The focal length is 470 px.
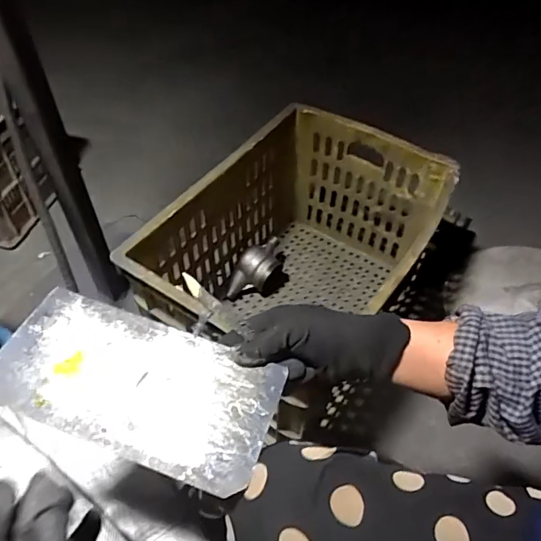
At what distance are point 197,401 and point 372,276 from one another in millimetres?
731

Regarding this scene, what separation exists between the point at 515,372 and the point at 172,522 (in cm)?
41.0

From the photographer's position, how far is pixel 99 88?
1.413 m

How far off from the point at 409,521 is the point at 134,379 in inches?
9.43

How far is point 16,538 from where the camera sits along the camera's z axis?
0.997 feet

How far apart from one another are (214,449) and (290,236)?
0.796 m

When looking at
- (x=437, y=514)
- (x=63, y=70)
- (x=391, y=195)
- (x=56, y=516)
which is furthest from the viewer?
(x=63, y=70)

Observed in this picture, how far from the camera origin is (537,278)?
39.89 inches

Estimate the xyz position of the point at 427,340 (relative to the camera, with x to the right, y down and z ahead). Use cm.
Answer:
(13.8, 6.1, 41.3)

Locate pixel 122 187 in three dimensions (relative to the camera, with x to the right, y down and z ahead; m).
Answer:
(-0.496, -0.277, 1.569)

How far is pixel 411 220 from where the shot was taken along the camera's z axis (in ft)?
3.154

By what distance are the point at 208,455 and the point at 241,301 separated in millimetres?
642

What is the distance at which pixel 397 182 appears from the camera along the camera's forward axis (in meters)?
0.898

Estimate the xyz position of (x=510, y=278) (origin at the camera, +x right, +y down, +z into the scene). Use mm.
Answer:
(517, 18, 1013)

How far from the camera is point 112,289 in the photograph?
976 millimetres

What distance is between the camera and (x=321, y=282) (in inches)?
41.23

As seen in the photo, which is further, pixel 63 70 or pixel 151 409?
pixel 63 70

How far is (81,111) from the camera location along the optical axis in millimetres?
1459

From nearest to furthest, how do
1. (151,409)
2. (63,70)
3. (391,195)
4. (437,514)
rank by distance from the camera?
(437,514) → (151,409) → (391,195) → (63,70)

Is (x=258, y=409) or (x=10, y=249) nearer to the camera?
(x=258, y=409)

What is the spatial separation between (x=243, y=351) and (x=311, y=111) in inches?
25.77

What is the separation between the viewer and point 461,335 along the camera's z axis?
39.4 cm

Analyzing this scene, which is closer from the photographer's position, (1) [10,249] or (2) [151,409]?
(2) [151,409]
